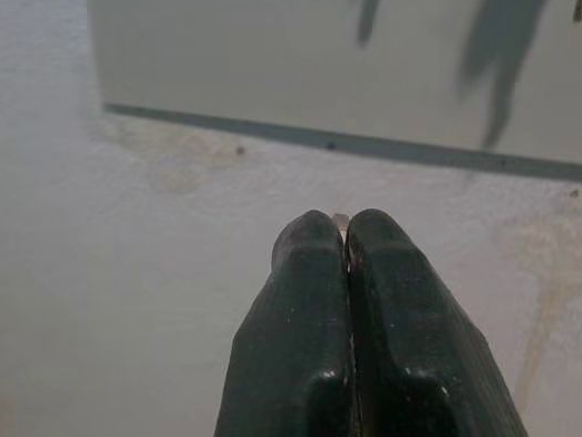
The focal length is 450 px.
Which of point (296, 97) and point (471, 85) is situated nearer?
point (471, 85)

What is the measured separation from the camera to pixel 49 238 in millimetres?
364

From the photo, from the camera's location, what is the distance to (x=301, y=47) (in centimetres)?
21.9

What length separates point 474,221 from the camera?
234 millimetres

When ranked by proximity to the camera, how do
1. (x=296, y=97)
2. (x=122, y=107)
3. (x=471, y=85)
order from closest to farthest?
(x=471, y=85) → (x=296, y=97) → (x=122, y=107)

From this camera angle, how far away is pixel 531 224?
0.738 ft

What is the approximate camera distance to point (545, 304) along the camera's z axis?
24.3cm

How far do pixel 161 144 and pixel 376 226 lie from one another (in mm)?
220

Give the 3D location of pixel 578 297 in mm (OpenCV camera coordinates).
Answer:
(150, 41, 235)

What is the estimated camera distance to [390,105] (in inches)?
8.58

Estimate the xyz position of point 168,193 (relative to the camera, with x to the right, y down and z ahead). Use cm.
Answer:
(-7.9, -1.7, 29.7)

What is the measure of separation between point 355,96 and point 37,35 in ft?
0.653

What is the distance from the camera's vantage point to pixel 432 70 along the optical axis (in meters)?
0.204

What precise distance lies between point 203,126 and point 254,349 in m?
0.218

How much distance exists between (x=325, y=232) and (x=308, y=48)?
15.8 centimetres

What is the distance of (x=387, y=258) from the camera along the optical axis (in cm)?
7.5

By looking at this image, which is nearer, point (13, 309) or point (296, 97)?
point (296, 97)

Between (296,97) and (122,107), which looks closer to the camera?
(296,97)

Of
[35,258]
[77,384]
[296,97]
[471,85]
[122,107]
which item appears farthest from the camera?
[77,384]

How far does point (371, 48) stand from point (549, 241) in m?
0.131

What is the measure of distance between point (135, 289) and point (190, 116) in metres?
0.160

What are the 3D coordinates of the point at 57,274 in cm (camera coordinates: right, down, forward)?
(-19.4, 4.6, 38.4)

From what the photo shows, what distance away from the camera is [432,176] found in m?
0.230
